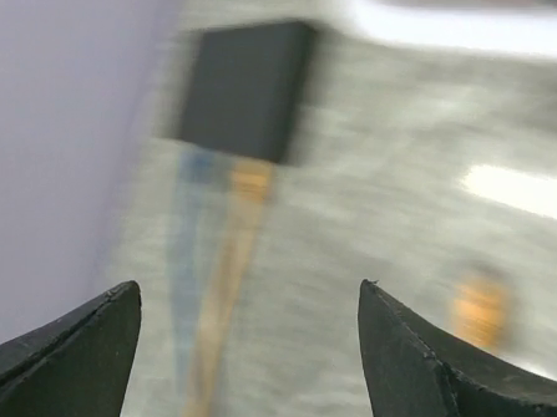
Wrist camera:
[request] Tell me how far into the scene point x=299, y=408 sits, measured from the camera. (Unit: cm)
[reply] 32 cm
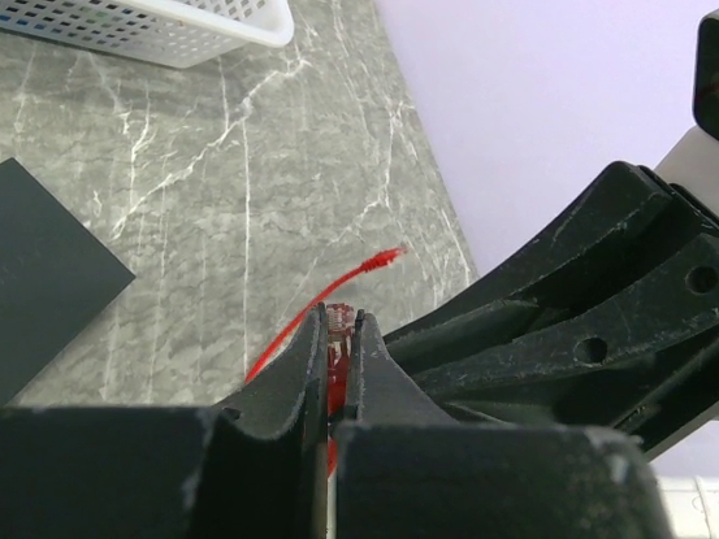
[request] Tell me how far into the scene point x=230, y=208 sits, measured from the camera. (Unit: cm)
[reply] 45 cm
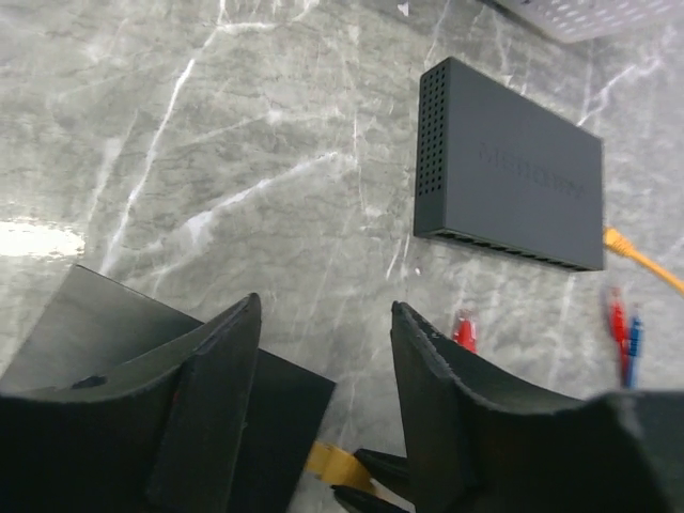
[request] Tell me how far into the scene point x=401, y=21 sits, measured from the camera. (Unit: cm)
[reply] 25 cm
